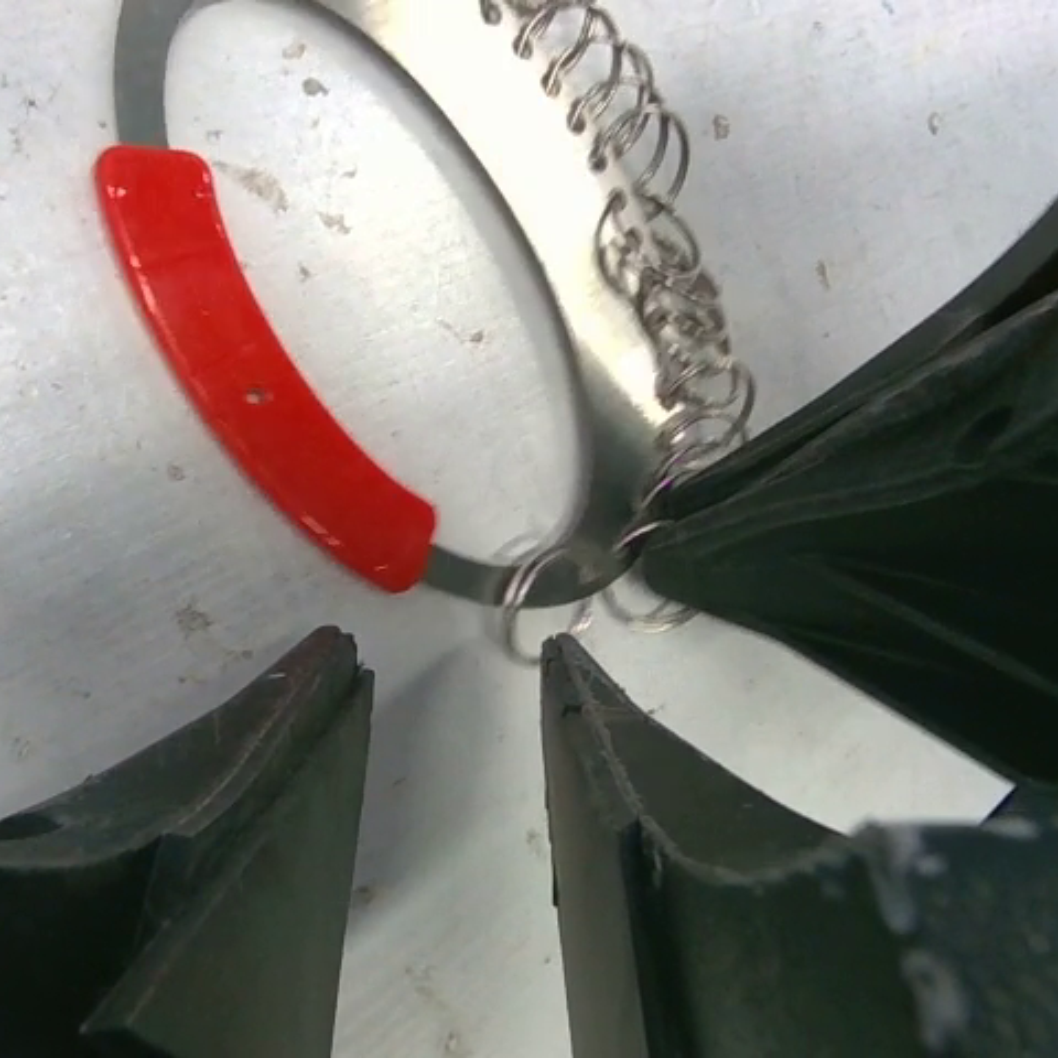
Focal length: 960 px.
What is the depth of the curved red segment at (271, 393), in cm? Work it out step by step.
True span: about 8.3 cm
Opposite edges: (110, 148), (401, 590)
Span in the image = sqrt((401 - 110)^2 + (590 - 148)^2) = 529 px
Distance from the camera = focal length * true span / span in the image = 960 * 8.3 / 529 = 15.1 cm
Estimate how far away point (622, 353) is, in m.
0.194
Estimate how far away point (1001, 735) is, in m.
0.146
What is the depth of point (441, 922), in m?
0.173
